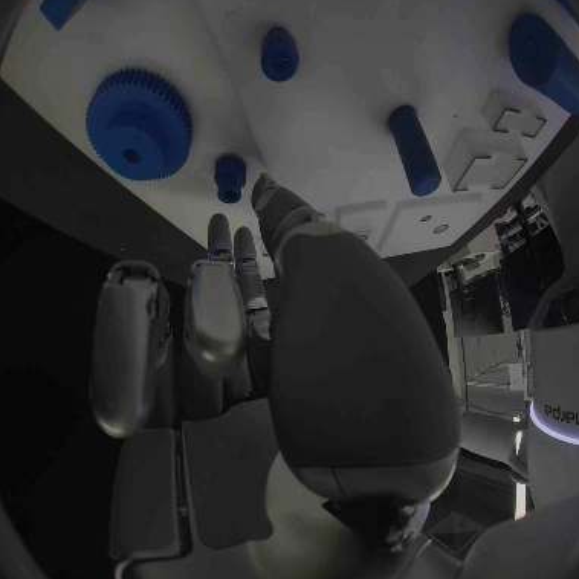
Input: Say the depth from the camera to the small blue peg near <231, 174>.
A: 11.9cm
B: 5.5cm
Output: A
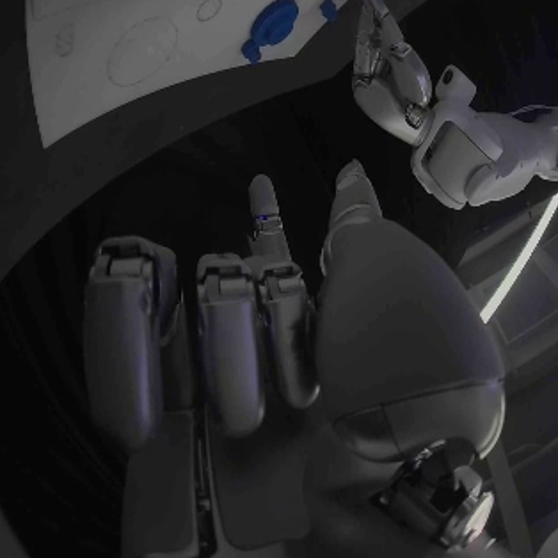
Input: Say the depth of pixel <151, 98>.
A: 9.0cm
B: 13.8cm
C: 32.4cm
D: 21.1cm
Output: D
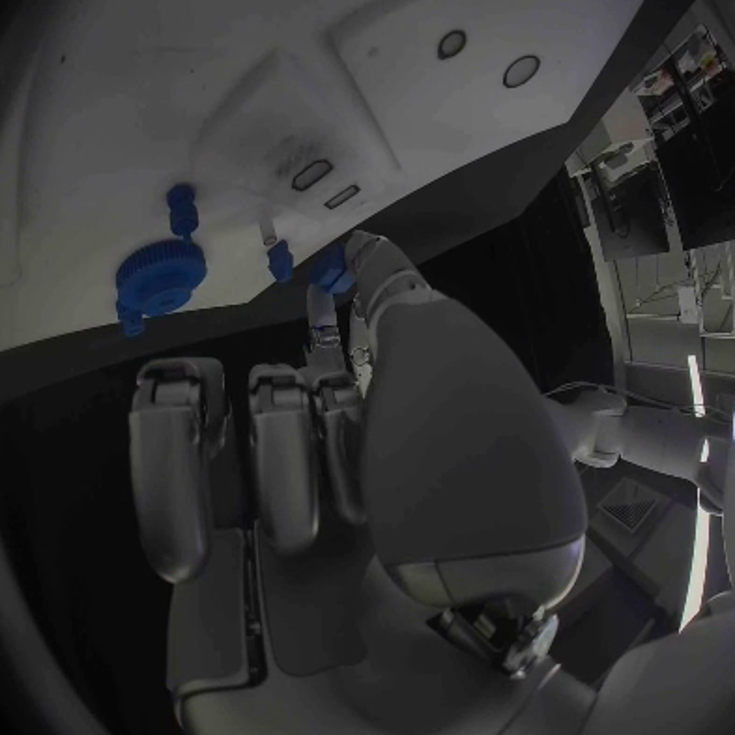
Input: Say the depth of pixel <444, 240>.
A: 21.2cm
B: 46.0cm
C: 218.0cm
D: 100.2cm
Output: B
